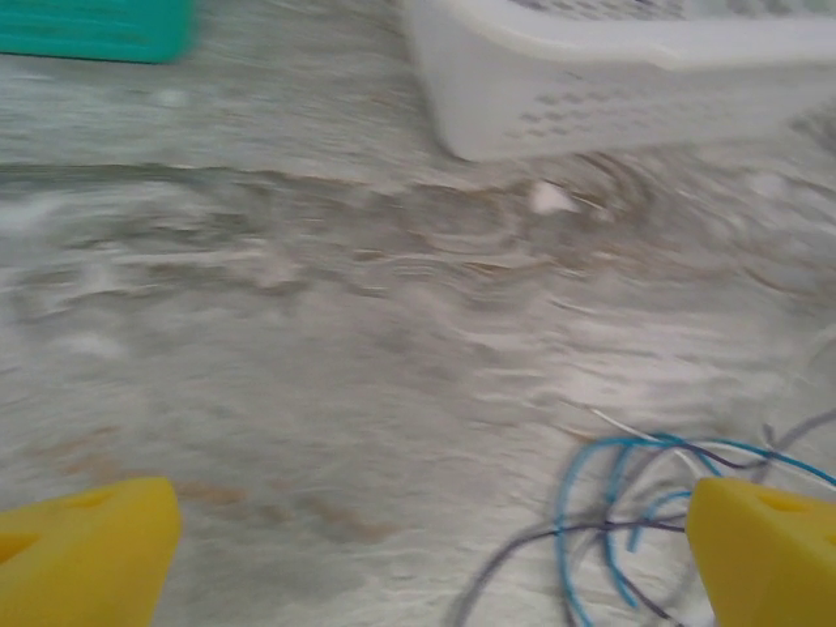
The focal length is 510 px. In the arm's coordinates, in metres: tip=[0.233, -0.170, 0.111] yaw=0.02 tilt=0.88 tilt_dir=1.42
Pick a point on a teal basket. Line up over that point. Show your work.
Teal basket: pixel (144, 32)
Going straight down, the gripper lands at: (375, 522)
Offset right in the picture ≈ -0.106 m
Offset up in the picture ≈ 0.182 m
Picture right, in the arm's axes = (cos(yaw), sin(yaw)) = (cos(0.02), sin(0.02)) = (1.000, 0.020)
Picture up, in the arm's axes = (-sin(yaw), cos(yaw)) = (-0.020, 1.000)
Move = offset right × picture right + offset up × picture up = -0.106 × (1.000, 0.020) + 0.182 × (-0.020, 1.000) = (-0.110, 0.180) m
New position = tip + move = (0.233, -0.170) + (-0.110, 0.180) = (0.123, 0.010) m
Distance to move = √((-0.110)² + 0.180²) = 0.211 m
Lined up before the move (within 0.02 m)? 0.211 ≥ 0.02, so no
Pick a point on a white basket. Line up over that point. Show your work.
White basket: pixel (527, 77)
Going straight down, the gripper lands at: (375, 522)
Offset right in the picture ≈ 0.035 m
Offset up in the picture ≈ 0.130 m
Picture right, in the arm's axes = (cos(yaw), sin(yaw)) = (cos(0.02), sin(0.02)) = (1.000, 0.020)
Picture up, in the arm's axes = (-sin(yaw), cos(yaw)) = (-0.020, 1.000)
Move = offset right × picture right + offset up × picture up = 0.035 × (1.000, 0.020) + 0.130 × (-0.020, 1.000) = (0.032, 0.131) m
New position = tip + move = (0.233, -0.170) + (0.032, 0.131) = (0.265, -0.039) m
Distance to move = √(0.032² + 0.131²) = 0.135 m
Lined up before the move (within 0.02 m)? 0.135 ≥ 0.02, so no
